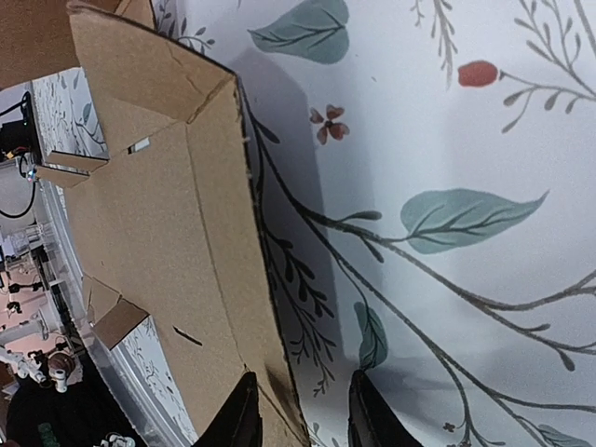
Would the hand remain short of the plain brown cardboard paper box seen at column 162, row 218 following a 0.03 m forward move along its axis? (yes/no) Yes.
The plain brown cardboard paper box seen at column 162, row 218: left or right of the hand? Left.
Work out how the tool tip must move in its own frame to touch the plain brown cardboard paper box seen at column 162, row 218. Left: 0.066 m, then up: 0.029 m, then forward: 0.067 m.
